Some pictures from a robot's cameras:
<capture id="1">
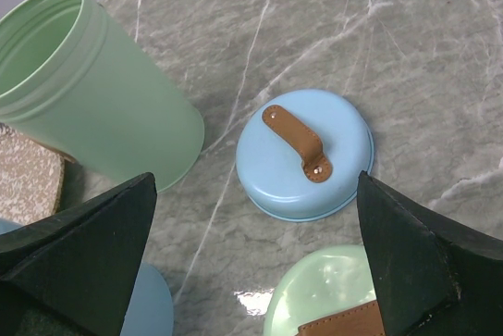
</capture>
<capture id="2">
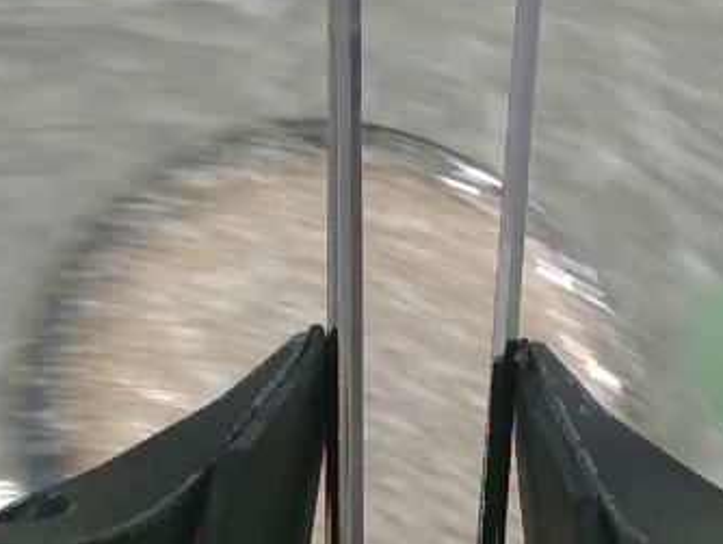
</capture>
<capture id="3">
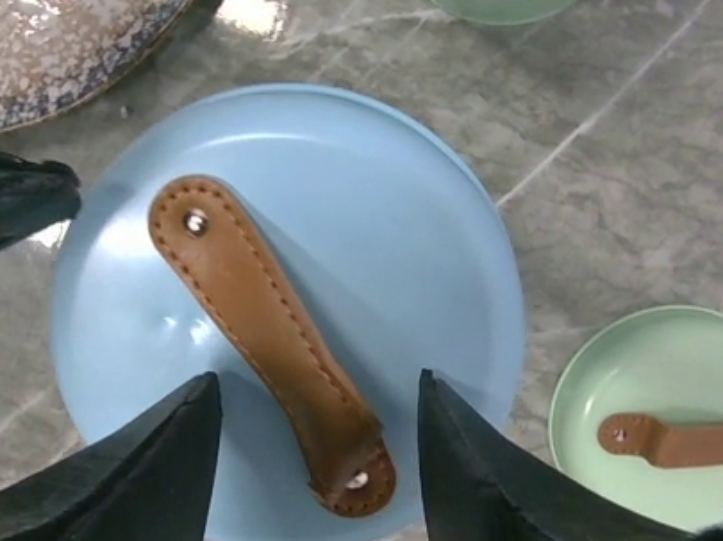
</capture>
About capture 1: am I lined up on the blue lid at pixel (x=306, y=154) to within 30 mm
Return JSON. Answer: {"answer": false}
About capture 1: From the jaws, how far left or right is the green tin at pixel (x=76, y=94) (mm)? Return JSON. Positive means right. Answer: {"right_mm": -119}
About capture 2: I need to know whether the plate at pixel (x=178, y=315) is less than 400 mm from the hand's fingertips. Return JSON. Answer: {"answer": true}
